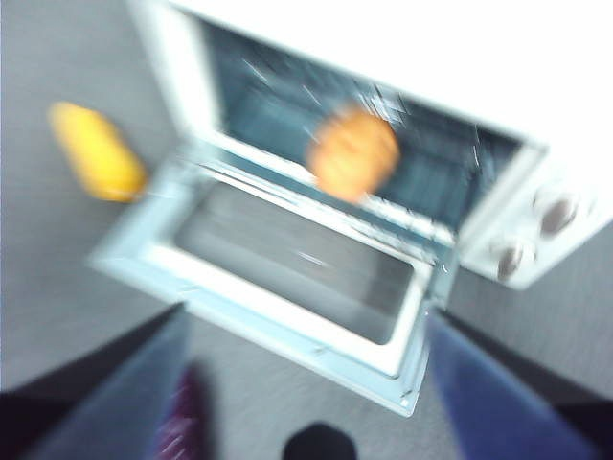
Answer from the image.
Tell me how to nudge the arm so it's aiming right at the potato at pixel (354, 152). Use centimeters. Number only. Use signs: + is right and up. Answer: (3.2, 0.6)
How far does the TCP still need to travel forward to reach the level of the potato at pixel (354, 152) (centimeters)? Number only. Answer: 22.0
